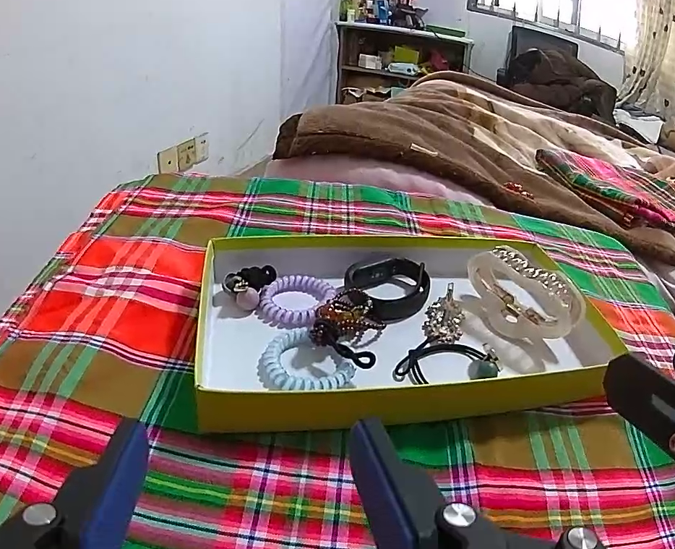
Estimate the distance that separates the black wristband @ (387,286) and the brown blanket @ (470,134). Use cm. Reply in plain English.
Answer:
Measured point to point, the black wristband @ (387,286) and the brown blanket @ (470,134) are 56.6 centimeters apart.
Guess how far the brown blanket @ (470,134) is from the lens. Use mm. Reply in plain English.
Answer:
The brown blanket @ (470,134) sits 783 millimeters from the camera.
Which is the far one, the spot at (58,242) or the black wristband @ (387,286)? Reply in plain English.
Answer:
Of the spot at (58,242) and the black wristband @ (387,286), the camera is farther from the spot at (58,242).
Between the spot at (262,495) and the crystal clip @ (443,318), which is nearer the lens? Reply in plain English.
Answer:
Weighing the crystal clip @ (443,318) against the spot at (262,495) for camera distance, the nearer is the spot at (262,495).
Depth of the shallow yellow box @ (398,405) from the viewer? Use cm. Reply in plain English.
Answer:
The shallow yellow box @ (398,405) sits 21.2 centimeters from the camera.
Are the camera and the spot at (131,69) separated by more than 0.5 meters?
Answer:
Yes.
